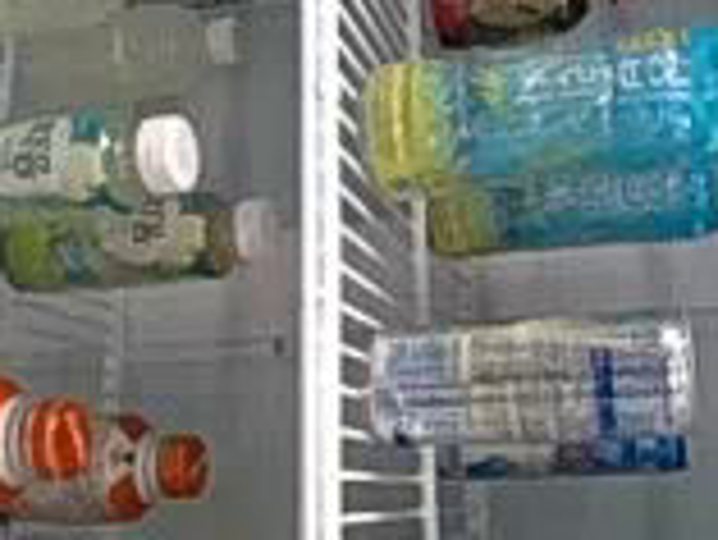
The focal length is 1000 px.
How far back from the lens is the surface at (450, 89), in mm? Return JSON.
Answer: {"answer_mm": 436}
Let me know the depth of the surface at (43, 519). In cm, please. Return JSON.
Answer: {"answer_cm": 58.4}
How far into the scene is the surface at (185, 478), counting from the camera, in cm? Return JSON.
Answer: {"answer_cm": 58.5}
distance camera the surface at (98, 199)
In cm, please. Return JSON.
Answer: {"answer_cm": 50.2}
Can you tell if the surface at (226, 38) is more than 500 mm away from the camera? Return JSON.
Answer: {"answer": true}
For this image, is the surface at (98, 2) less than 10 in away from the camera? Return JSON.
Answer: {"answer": false}
